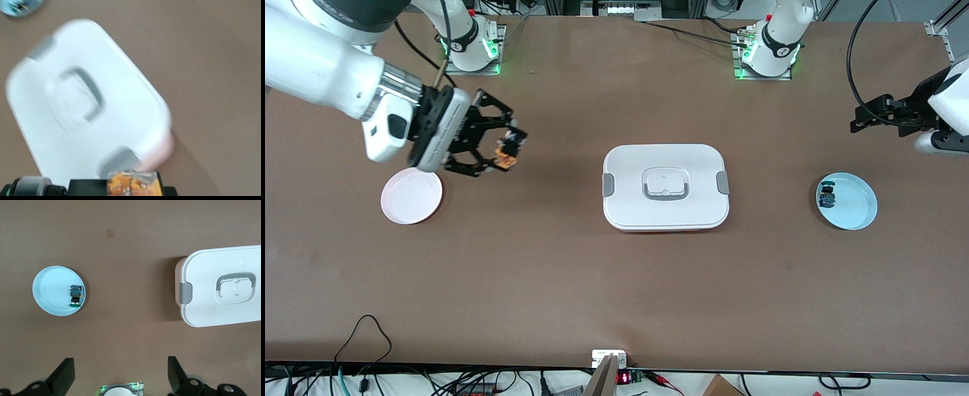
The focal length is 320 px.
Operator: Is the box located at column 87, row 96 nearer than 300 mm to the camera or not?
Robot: Nope.
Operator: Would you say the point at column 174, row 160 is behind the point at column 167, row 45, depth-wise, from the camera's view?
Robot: Nope.
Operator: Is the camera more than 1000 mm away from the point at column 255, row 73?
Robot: Nope.
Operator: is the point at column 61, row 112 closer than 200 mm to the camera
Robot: Nope.
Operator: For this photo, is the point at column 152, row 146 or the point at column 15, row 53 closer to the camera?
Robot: point at column 152, row 146
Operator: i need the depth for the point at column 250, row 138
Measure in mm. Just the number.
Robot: 593
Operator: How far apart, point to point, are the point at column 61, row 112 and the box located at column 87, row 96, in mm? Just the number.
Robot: 55
